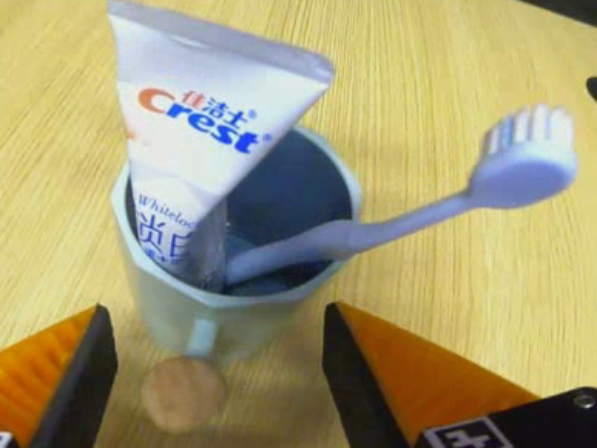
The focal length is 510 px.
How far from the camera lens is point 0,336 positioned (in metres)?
0.204

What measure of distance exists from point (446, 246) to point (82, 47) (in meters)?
0.292

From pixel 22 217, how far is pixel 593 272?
0.359m

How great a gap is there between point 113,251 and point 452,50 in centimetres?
33.1

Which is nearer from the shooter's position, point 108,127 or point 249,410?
point 249,410

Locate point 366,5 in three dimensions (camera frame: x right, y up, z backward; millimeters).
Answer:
(68, 218, -407)

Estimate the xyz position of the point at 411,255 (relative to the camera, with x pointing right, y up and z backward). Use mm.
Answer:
(65, -23, -284)

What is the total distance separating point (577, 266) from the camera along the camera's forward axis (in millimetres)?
301

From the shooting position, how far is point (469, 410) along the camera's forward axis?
0.330 feet

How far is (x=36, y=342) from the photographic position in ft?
0.404

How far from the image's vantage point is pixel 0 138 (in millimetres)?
257

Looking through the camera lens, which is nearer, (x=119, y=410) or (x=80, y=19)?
(x=119, y=410)

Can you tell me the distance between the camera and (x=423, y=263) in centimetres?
28.3

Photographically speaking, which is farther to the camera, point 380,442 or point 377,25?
point 377,25

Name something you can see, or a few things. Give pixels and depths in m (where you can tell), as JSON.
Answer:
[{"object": "toothpaste", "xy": [205, 130]}, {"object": "cup", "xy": [221, 300]}, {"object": "wooden desktop", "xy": [545, 306], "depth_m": 0.281}, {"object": "toothbrush", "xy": [523, 175]}]

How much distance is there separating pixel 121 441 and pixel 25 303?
0.090 m

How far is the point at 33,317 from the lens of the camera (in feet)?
0.701

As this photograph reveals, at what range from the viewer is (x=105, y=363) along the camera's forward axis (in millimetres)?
139
